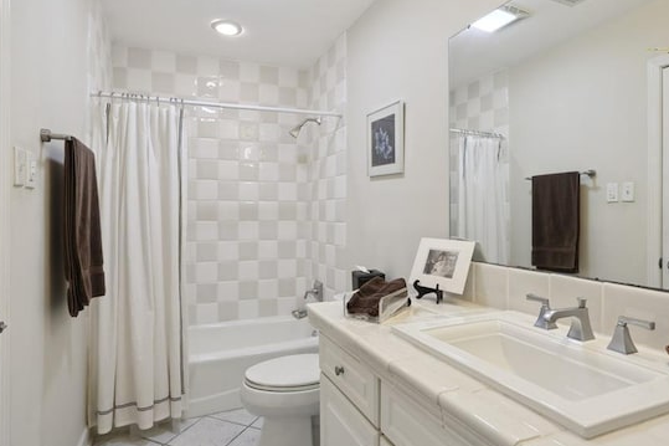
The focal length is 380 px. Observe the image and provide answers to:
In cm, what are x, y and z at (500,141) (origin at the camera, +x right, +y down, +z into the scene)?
(60, -29, 137)

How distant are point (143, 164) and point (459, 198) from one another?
5.58 feet

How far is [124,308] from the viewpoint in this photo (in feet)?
6.84

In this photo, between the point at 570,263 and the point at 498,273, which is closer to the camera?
the point at 570,263

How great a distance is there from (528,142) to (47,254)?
1.71 meters

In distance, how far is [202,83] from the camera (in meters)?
2.89

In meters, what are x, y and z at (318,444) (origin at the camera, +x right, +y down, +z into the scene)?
(-0.08, 1.13, 1.96)

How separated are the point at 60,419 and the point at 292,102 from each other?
8.22ft

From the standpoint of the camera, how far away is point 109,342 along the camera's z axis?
6.68 ft

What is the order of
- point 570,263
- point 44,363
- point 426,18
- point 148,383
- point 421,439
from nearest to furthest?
point 421,439 < point 570,263 < point 44,363 < point 426,18 < point 148,383

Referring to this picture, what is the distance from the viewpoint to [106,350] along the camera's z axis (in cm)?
203

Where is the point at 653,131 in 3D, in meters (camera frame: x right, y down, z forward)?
(0.77, -0.22, 0.92)

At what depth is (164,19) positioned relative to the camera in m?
2.33

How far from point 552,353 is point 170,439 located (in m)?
2.03

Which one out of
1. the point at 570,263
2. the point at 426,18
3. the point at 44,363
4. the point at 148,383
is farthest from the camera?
the point at 148,383

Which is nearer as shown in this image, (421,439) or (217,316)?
(421,439)

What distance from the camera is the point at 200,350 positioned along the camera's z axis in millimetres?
2775

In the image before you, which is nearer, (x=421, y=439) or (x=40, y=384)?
(x=421, y=439)

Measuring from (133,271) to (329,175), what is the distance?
4.48 feet

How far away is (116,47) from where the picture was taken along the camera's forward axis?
8.82 feet

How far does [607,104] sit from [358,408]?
1075 millimetres

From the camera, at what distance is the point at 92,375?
6.78 feet

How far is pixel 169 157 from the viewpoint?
2227 millimetres
